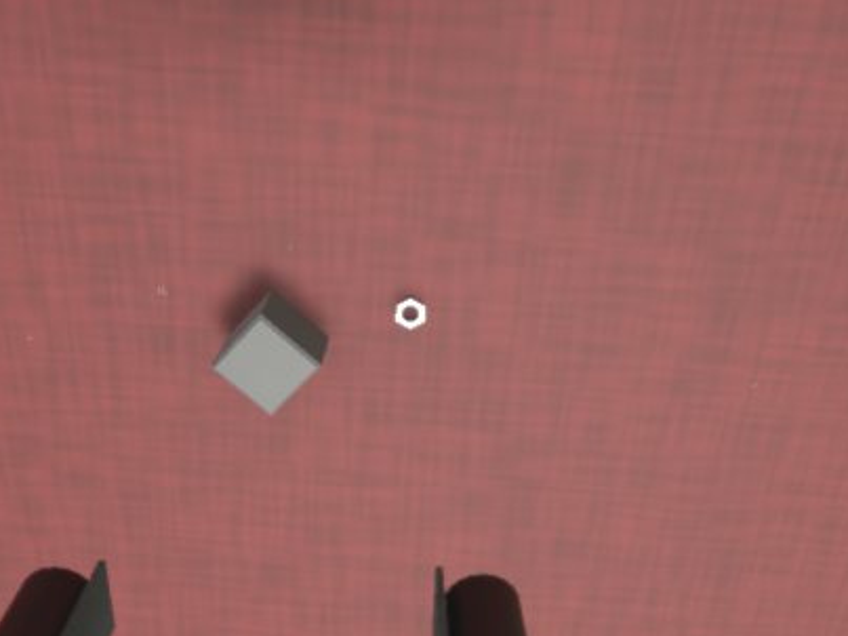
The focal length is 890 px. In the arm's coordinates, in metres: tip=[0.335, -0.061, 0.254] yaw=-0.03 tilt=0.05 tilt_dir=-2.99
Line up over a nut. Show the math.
Nut: at (411, 302)
Going straight down, the gripper lands at: (366, 231)
Offset right in the image ≈ 0.017 m
Offset up in the image ≈ -0.024 m
Image right, in the arm's axes = (cos(yaw), sin(yaw)) = (cos(-0.03), sin(-0.03)) = (1.000, -0.030)
Image up, in the arm's axes = (-sin(yaw), cos(yaw)) = (0.030, 1.000)
Move = offset right × image right + offset up × image up = 0.017 × (1.000, -0.030) + (-0.024) × (0.030, 1.000) = (0.016, -0.025) m
Target = tip + move = (0.335, -0.061) + (0.016, -0.025) = (0.351, -0.086) m
Distance to move = √(0.016² + (-0.025)²) = 0.030 m
Already lined up (within 0.02 m)? 0.030 ≥ 0.02, so no
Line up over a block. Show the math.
Block: at (272, 352)
Going straight down, the gripper lands at: (366, 231)
Offset right in the image ≈ -0.031 m
Offset up in the image ≈ -0.036 m
Image right, in the arm's axes = (cos(yaw), sin(yaw)) = (cos(-0.03), sin(-0.03)) = (1.000, -0.030)
Image up, in the arm's axes = (-sin(yaw), cos(yaw)) = (0.030, 1.000)
Move = offset right × image right + offset up × image up = -0.031 × (1.000, -0.030) + (-0.036) × (0.030, 1.000) = (-0.032, -0.035) m
Target = tip + move = (0.335, -0.061) + (-0.032, -0.035) = (0.303, -0.096) m
Distance to move = √((-0.032)² + (-0.035)²) = 0.047 m
Already lined up (within 0.02 m)? 0.047 ≥ 0.02, so no
